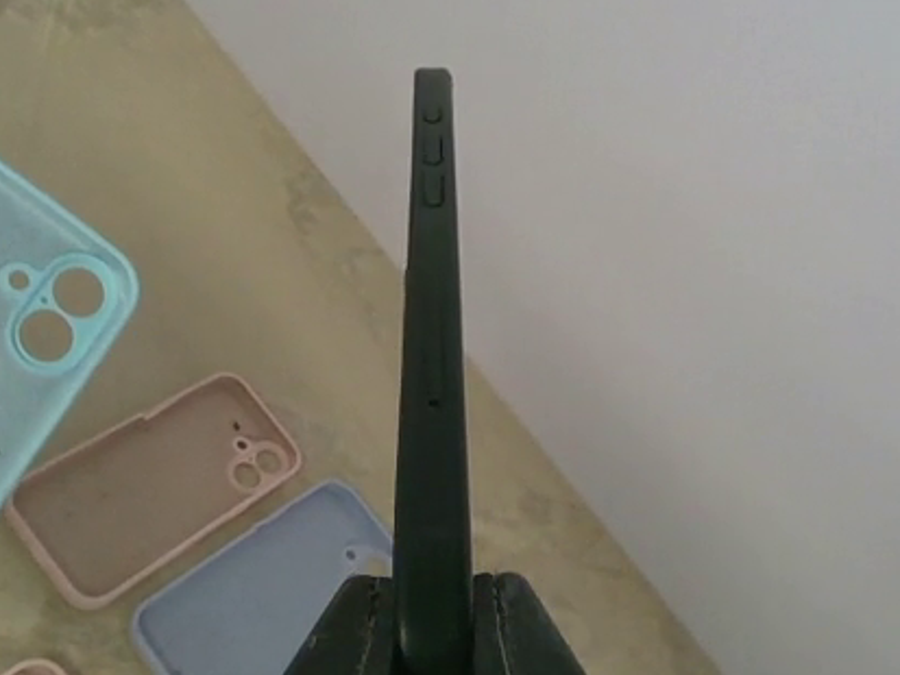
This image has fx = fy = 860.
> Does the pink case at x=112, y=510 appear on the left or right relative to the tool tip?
left
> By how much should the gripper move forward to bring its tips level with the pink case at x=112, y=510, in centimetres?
roughly 27.5 cm
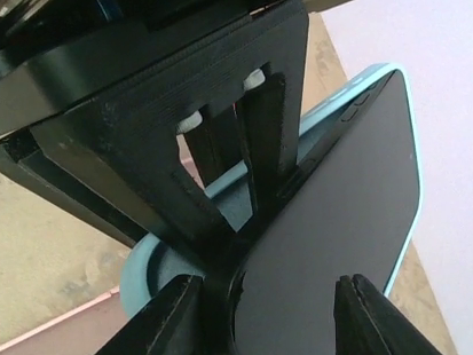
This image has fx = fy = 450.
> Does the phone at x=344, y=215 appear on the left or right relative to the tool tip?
right
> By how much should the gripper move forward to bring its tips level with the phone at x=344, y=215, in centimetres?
roughly 3.9 cm
